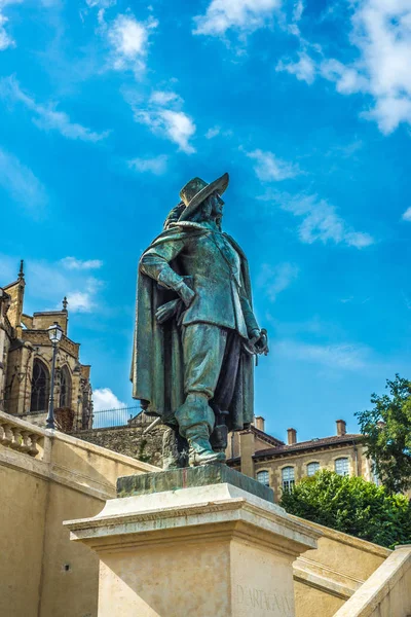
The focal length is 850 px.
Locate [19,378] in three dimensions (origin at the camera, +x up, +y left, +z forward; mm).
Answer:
(-4991, 13225, 60156)

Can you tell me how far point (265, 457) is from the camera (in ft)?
191

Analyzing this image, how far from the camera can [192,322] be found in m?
5.64

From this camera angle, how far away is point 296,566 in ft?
44.1

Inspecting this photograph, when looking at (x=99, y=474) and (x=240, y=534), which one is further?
(x=99, y=474)

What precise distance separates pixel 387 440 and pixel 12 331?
114ft

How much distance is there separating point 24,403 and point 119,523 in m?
56.3

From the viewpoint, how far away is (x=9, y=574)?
644 inches

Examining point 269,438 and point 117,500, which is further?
point 269,438

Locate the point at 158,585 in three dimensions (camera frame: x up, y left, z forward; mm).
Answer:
(-1594, 269, 4883)

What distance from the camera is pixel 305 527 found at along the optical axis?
5.38 m

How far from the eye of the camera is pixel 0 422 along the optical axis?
56.1 ft

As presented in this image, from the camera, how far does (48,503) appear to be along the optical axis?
58.1 ft

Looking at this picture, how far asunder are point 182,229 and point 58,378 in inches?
2304

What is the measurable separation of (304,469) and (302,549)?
5353 cm

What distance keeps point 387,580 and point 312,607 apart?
7.37 ft

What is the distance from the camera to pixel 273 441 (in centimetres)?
6450

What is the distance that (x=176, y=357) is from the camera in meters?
5.72

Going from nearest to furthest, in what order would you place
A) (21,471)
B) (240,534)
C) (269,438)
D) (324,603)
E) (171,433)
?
1. (240,534)
2. (171,433)
3. (324,603)
4. (21,471)
5. (269,438)

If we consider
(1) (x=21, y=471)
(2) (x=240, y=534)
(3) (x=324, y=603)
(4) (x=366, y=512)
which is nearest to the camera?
(2) (x=240, y=534)

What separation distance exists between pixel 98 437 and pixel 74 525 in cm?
4575

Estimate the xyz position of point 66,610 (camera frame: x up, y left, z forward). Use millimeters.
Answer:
(-5810, 2682, 16344)
